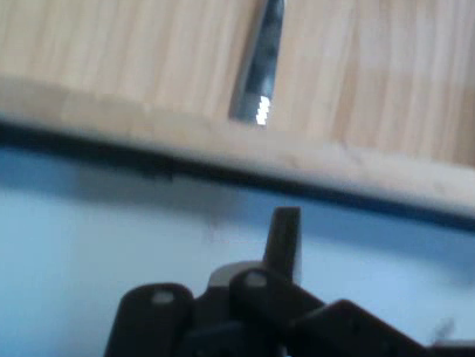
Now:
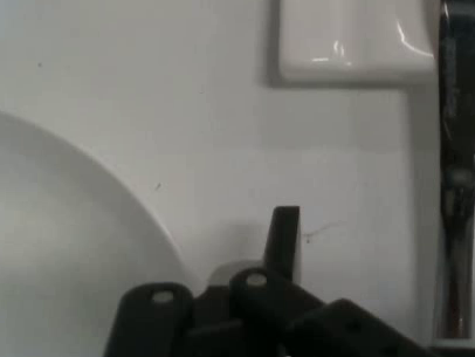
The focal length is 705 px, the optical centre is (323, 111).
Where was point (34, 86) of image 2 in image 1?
out of view
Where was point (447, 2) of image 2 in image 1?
out of view
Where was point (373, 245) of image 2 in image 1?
out of view
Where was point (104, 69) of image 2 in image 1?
out of view
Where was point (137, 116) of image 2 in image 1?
out of view
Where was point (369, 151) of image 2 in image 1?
out of view
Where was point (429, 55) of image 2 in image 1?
out of view
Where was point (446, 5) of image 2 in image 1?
out of view
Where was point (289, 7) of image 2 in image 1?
out of view
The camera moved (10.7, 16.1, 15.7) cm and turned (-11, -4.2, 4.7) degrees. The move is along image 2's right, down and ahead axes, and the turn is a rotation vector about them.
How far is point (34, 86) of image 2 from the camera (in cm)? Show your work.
Match in image 1: out of view, so can't triangulate
Depth ≈ 23.3 cm
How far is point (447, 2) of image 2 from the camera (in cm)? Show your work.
Match in image 1: out of view, so can't triangulate
Depth ≈ 22.1 cm
